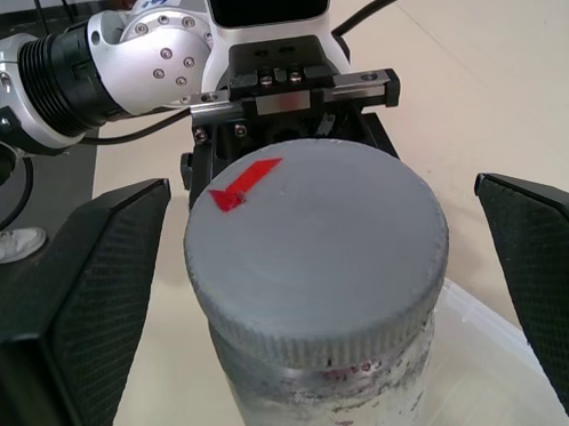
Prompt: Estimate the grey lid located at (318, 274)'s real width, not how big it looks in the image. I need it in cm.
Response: Around 4.5 cm across.

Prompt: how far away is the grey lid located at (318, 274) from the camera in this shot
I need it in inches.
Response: The camera is 2.8 in from the grey lid located at (318, 274).

